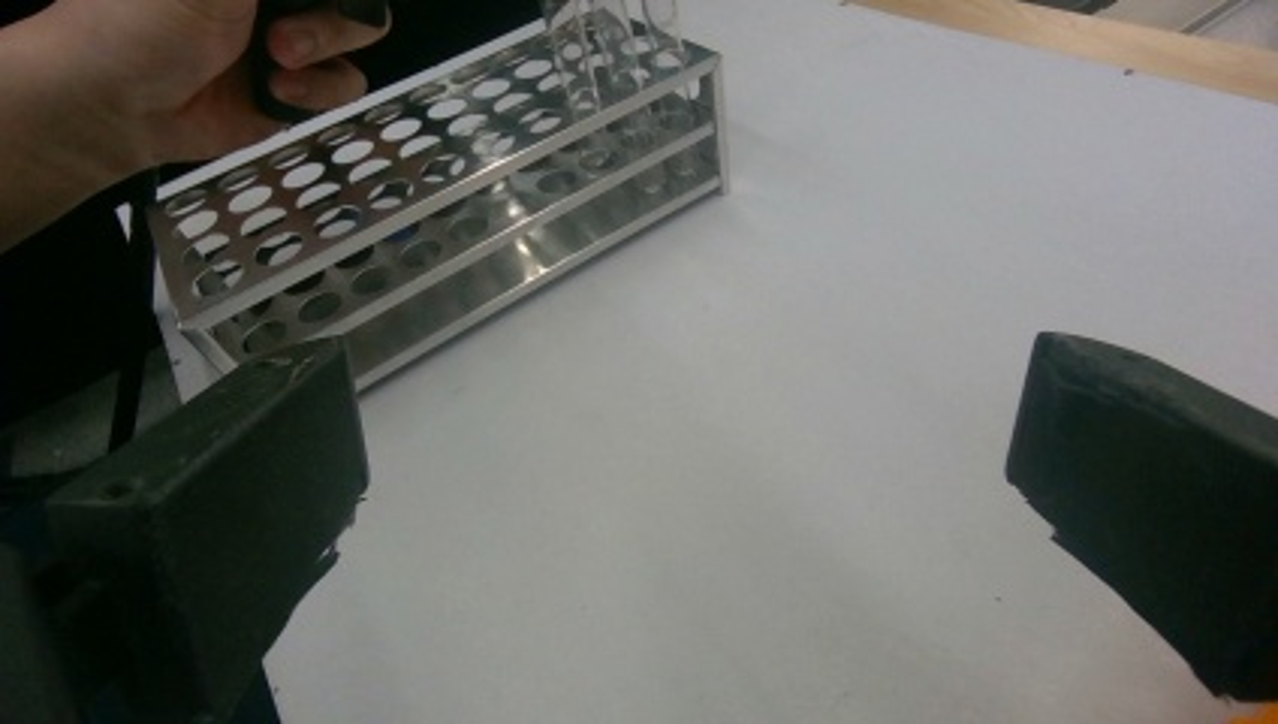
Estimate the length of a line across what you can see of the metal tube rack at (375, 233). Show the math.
Real span ≈ 24.1 cm
Edges: (182, 328), (721, 92)
Apparent span = sqrt((721 - 182)^2 + (328 - 92)^2) = 588 px
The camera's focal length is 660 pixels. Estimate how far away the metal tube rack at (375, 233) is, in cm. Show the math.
Distance from the camera = focal length * real span / apparent span = 660 * 24.1 / 588 = 27.1 cm
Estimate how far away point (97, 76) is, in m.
0.239
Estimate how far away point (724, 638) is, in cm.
19.5
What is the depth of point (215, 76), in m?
0.257
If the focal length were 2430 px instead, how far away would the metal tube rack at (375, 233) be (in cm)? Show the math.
Distance from the camera = focal length * real span / apparent span = 2430 * 24.1 / 588 = 99.6 cm
